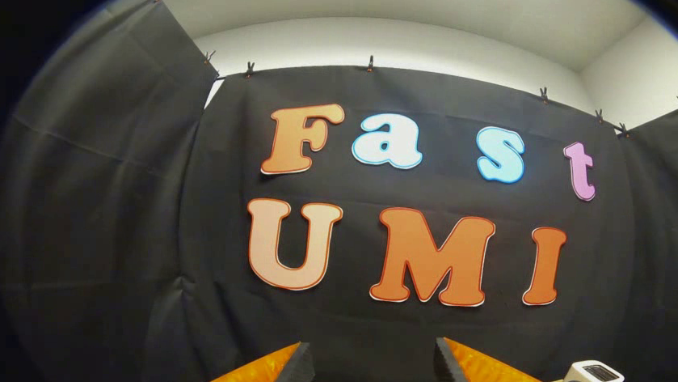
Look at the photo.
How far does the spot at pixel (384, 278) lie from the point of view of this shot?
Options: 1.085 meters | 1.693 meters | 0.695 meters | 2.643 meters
0.695 meters
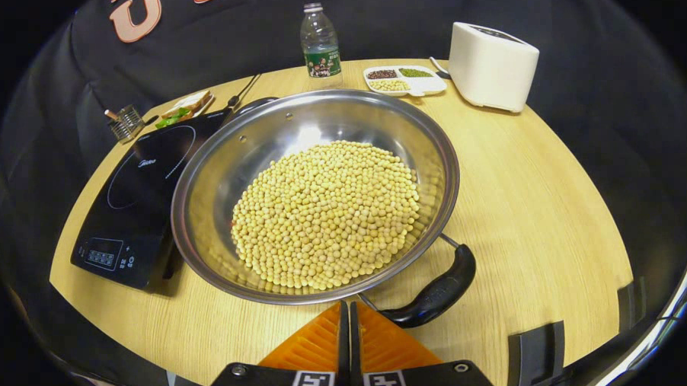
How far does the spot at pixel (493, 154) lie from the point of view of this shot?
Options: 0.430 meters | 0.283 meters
0.283 meters
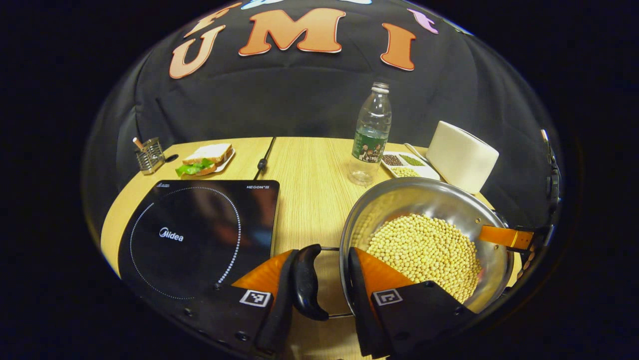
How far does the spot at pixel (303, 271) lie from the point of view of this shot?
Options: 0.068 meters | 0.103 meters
0.103 meters
